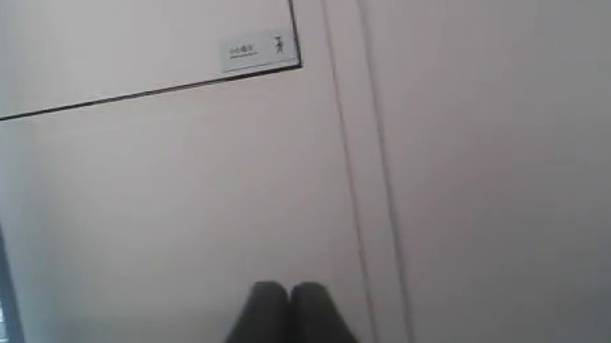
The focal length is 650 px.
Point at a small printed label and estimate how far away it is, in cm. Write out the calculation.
Location: (269, 48)
Endpoints: (221, 57), (296, 44)
Apparent size = √((296 − 221)² + (57 − 44)²) = 76 px
Real size ≈ 13.2 cm
Distance from the camera = focal length × real size ÷ apparent size = 650 × 13.2 ÷ 76 = 112.9 cm
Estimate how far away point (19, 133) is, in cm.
126.0
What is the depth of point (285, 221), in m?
1.142
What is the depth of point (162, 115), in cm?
116.9
